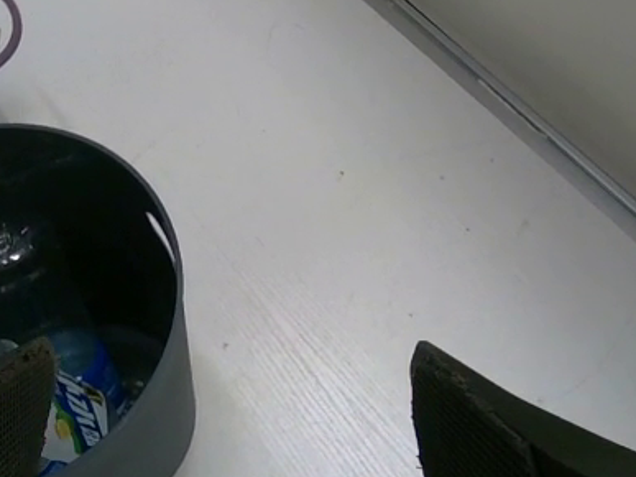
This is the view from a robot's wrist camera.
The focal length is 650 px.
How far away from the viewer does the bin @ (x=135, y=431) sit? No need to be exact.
Maybe 30 cm.
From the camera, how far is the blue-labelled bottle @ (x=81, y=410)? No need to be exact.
34 cm or so.
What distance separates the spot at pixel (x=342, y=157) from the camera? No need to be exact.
Close to 63 cm.
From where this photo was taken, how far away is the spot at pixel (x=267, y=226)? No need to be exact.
About 59 cm from the camera.
